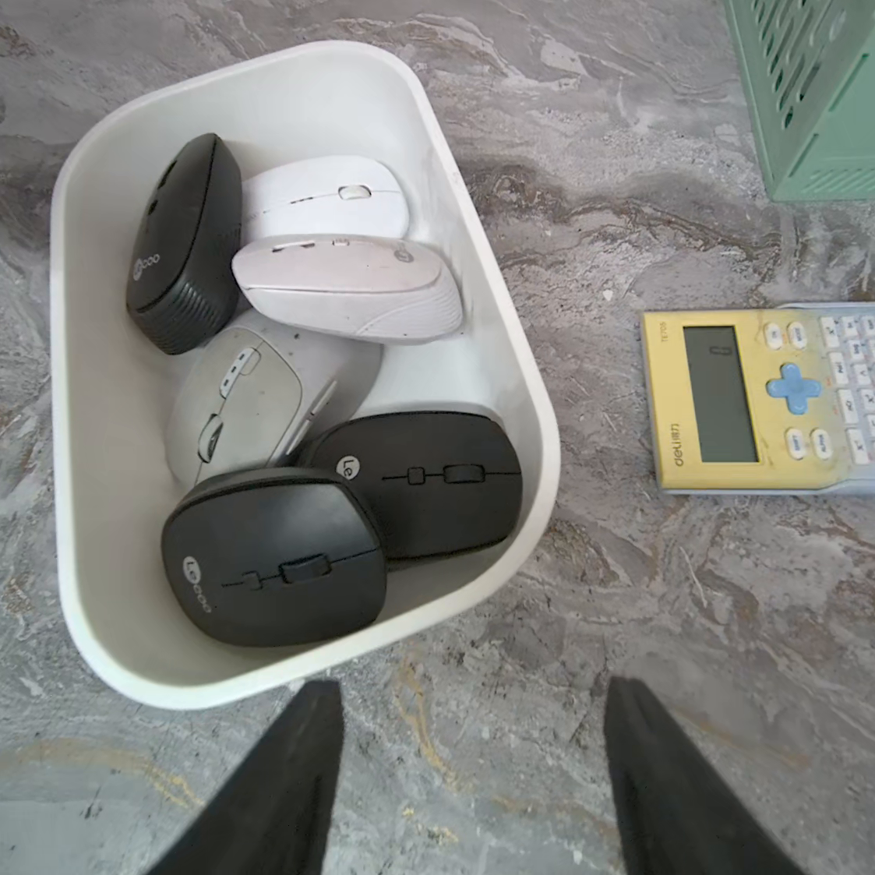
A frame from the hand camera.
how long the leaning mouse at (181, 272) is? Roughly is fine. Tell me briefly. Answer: It measures roughly 10 centimeters.
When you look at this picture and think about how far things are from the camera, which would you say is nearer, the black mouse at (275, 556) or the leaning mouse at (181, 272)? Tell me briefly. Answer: The black mouse, I think.
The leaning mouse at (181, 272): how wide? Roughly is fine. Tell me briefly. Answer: Just about 5 centimeters.
